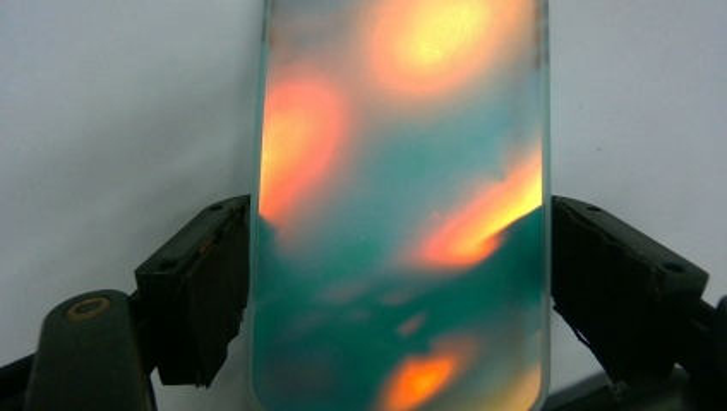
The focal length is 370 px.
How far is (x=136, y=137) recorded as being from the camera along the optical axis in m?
0.104

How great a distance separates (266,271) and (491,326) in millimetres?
51

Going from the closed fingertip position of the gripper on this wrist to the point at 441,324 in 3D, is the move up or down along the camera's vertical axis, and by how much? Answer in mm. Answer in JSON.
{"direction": "down", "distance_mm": 18}

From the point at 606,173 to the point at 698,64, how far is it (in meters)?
0.042

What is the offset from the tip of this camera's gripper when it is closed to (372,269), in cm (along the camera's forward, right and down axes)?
(-3.2, -0.8, 0.6)

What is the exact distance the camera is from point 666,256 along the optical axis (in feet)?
0.198

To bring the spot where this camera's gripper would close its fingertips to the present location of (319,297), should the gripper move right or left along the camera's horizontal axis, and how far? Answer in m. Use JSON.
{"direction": "left", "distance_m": 0.019}

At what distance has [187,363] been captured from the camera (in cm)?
6.5

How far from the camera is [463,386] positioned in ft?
0.266

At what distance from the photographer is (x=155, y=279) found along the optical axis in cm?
6.2

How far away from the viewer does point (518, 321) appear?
82 millimetres

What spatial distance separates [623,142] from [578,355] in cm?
5.9

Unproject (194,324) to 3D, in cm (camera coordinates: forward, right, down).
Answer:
(6.3, -2.9, 2.0)

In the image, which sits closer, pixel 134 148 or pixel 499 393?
pixel 499 393

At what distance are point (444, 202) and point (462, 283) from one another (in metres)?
0.018

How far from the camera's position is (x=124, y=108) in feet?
0.343

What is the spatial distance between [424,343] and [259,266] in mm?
40

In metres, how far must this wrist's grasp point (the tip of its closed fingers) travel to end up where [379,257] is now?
0.033

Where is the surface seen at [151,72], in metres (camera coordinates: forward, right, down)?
(0.105, -0.060, -0.038)

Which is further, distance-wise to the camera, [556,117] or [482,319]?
[556,117]

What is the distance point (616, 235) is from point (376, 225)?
0.046 meters

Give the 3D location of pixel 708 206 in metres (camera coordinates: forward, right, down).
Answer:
(0.102, 0.095, 0.000)

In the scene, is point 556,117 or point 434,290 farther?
point 556,117

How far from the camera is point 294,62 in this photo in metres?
0.085

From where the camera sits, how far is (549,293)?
0.082 m
